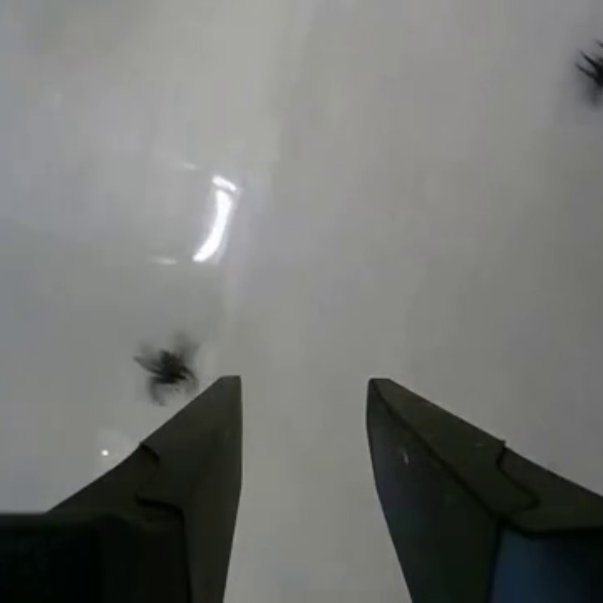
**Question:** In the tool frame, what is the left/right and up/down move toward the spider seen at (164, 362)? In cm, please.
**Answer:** Left 5.4 cm / down 5.6 cm

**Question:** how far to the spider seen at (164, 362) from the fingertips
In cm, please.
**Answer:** Around 15.4 cm

